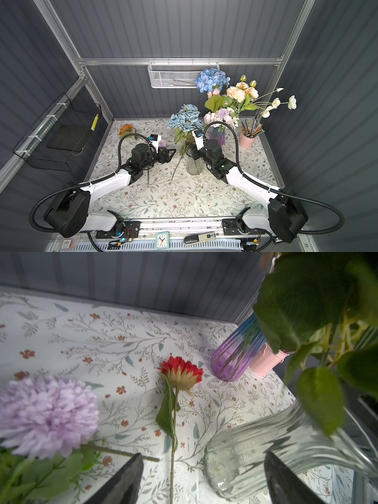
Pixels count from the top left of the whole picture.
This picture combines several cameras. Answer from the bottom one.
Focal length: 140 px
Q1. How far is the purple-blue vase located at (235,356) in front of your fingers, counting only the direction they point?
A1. 29.5 cm.

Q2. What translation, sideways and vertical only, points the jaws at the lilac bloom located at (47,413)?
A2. 10.6 cm to the left and 2.4 cm up.

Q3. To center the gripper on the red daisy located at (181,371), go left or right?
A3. Left.

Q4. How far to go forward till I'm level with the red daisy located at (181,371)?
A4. 19.3 cm.

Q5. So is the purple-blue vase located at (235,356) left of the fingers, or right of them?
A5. Right.

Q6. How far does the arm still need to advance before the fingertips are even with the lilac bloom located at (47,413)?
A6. 1.6 cm.

